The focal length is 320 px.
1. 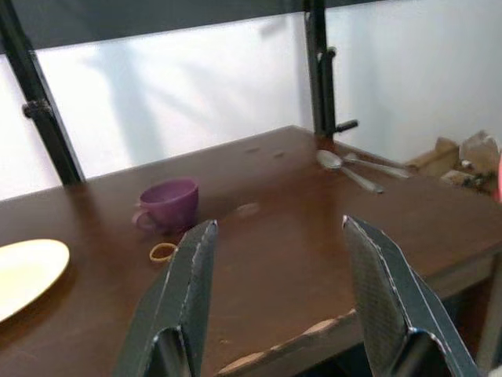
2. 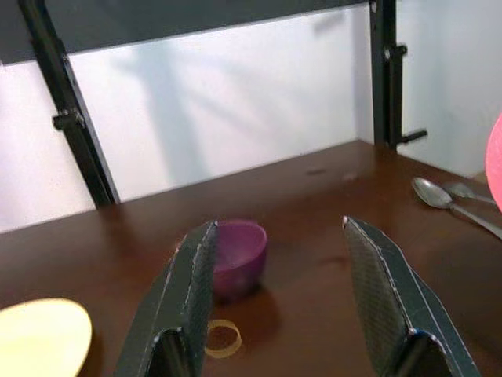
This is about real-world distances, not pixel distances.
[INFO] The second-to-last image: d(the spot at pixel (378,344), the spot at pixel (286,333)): 22.5 cm.
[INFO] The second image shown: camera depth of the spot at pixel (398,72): 78.4 cm.
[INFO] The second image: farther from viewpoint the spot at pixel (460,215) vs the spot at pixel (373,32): The spot at pixel (373,32).
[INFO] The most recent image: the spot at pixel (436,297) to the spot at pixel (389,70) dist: 83.2 cm.
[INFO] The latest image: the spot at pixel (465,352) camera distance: 6.1 cm.
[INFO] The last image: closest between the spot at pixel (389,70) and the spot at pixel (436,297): The spot at pixel (436,297).
